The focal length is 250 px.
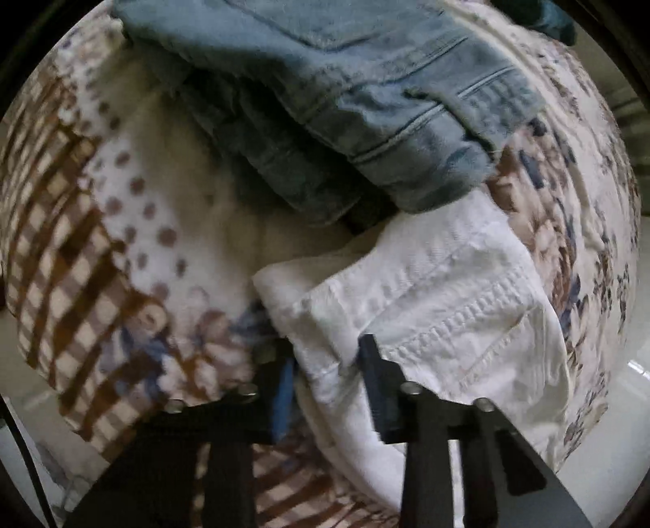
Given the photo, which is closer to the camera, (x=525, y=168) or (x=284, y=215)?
(x=284, y=215)

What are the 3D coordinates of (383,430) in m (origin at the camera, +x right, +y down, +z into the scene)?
(0.017, 0.049, 0.066)

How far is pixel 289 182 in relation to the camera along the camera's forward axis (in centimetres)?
10.9

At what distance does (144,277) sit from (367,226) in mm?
129

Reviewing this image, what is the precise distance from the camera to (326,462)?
0.443ft

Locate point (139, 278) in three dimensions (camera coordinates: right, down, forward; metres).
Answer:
(-0.104, 0.002, 0.110)

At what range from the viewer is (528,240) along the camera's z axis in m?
0.165

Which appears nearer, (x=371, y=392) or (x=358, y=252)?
(x=371, y=392)

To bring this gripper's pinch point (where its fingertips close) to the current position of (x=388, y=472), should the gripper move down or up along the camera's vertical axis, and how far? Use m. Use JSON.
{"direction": "down", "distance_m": 0.075}

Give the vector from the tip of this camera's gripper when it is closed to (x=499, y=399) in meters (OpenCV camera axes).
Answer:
(0.126, 0.056, 0.004)

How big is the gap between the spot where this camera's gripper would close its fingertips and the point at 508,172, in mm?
208

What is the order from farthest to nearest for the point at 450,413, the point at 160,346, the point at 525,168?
the point at 525,168
the point at 160,346
the point at 450,413

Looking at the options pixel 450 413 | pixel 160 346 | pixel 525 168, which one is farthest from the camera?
pixel 525 168

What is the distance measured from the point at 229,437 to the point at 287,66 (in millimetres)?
122

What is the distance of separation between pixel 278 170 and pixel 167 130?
89 mm

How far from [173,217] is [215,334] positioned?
0.221 feet

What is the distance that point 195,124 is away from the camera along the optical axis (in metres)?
0.118

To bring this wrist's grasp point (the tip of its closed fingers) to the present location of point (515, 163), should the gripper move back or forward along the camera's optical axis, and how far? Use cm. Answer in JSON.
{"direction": "forward", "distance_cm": 3.7}

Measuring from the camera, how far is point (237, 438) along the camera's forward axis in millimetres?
57

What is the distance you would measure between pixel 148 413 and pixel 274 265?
0.127 m

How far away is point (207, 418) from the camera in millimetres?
62

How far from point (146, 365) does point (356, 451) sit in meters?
0.126

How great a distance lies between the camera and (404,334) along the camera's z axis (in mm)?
122

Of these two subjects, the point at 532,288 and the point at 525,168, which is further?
the point at 525,168

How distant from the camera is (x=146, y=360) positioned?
11.0cm

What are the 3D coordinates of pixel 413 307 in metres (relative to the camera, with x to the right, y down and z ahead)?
(0.044, 0.016, 0.122)

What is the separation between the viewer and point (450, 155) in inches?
3.04
